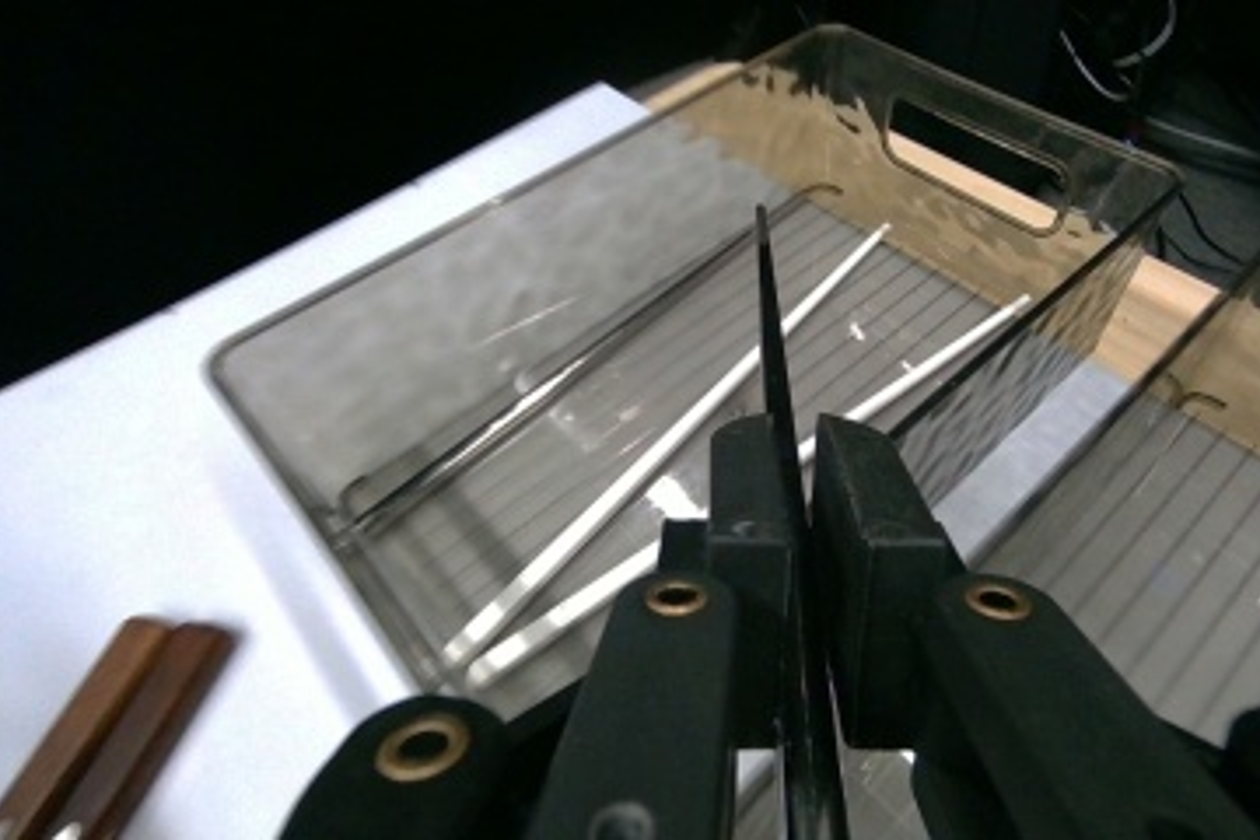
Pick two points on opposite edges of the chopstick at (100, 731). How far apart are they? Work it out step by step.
Real size ≈ 3.2 cm
Edges: (67, 708), (156, 770)
Apparent size = √((156 - 67)² + (770 - 708)²) = 108 px
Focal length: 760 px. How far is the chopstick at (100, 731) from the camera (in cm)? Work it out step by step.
Depth = focal length × real size / apparent size = 760 × 3.2 / 108 = 22.5 cm
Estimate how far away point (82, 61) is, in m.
0.36
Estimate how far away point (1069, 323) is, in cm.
23.2
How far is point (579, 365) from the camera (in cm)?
30.0
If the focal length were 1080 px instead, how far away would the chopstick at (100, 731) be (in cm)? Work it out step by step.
Depth = focal length × real size / apparent size = 1080 × 3.2 / 108 = 32.0 cm
